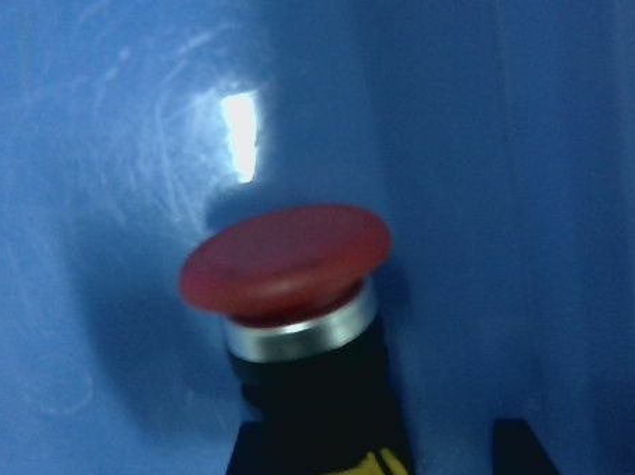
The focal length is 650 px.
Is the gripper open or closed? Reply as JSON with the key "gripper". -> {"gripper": "open"}
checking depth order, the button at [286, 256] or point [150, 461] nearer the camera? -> the button at [286, 256]
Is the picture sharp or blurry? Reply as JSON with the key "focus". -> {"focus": "blurry"}
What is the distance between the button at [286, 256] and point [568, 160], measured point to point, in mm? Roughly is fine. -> 63 millimetres
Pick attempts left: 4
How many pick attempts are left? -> 4 attempts
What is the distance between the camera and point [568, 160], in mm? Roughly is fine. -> 135 millimetres
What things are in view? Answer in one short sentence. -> A red mushroom-shaped button with a silver ring and a black body lies on a blue surface, with dark gripper tips at the bottom edge.
